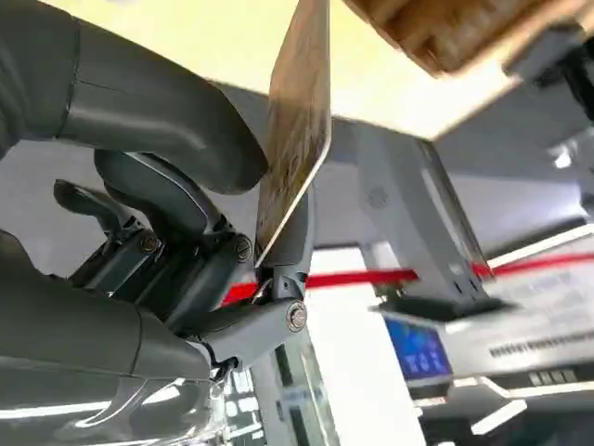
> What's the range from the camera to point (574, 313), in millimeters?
Maybe 6414 mm.
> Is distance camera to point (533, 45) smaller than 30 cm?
no
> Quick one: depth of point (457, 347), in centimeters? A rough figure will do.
About 779 cm from the camera.
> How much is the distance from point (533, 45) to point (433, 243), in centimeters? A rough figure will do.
Best guess: 103 cm.
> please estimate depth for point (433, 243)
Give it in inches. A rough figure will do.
Its depth is about 57 in.
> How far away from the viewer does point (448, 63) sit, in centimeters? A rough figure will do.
Close to 25 cm.
